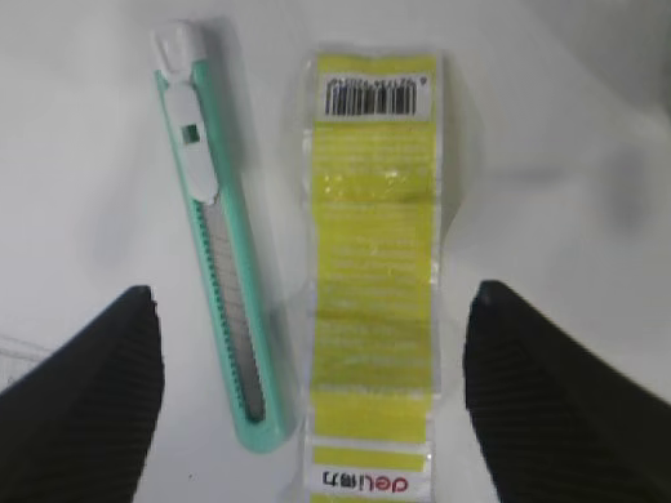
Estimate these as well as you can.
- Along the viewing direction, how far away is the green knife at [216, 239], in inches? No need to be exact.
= 7
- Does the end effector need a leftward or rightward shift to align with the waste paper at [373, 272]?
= right
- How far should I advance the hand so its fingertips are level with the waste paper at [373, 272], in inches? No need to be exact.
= 2
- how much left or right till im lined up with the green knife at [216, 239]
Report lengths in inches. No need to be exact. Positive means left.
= 1
